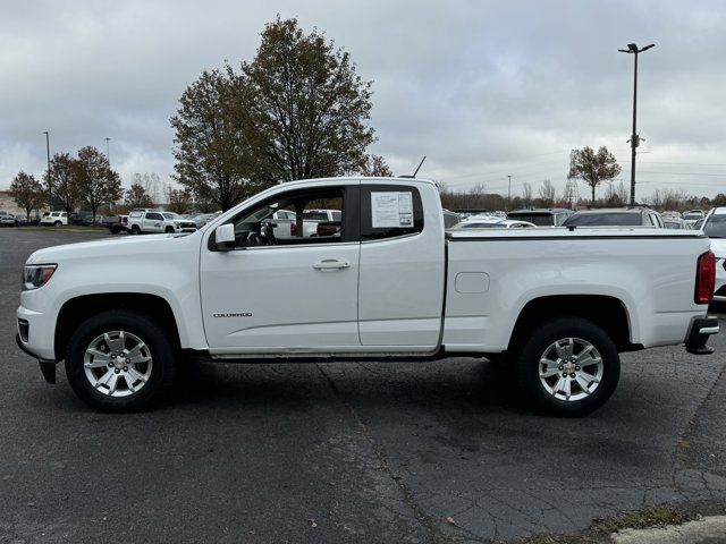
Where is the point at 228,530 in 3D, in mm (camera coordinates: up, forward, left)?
(-1397, 3268, 725)

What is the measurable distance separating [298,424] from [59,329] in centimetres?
222

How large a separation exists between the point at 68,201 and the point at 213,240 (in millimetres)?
67982

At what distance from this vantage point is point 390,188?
512cm

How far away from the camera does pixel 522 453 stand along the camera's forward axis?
4359 mm

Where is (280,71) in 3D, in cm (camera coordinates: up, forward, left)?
(776, 2350, 319)

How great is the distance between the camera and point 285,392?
227 inches

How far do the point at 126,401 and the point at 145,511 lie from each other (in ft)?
5.67

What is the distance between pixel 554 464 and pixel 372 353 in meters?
1.64

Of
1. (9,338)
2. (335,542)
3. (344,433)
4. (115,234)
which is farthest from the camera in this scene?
(115,234)

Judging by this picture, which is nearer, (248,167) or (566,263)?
(566,263)

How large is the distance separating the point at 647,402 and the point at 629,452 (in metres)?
1.37

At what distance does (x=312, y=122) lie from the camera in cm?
2336

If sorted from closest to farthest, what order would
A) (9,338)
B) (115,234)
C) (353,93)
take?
(9,338), (353,93), (115,234)

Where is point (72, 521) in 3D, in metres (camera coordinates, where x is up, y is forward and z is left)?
(-1.38, 3.35, 1.61)

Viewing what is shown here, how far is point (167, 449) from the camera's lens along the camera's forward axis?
4.36 m

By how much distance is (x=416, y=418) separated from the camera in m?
5.08

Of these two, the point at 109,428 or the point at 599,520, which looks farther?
the point at 109,428

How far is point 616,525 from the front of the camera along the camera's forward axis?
338cm

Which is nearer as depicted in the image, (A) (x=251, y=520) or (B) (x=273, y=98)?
(A) (x=251, y=520)

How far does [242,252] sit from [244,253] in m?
0.02

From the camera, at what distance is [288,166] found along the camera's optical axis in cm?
2447

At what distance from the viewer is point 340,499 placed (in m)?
3.65
